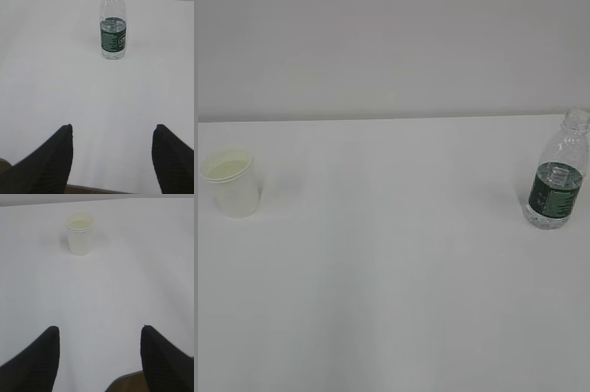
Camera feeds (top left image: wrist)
I'd like the distance from the camera to the bottle at column 112, row 32. Use m. Number only. 0.422
Measure the sideways offset of the bottle at column 112, row 32 from the jaws. Use m. Number only. Count right as positive. +0.009
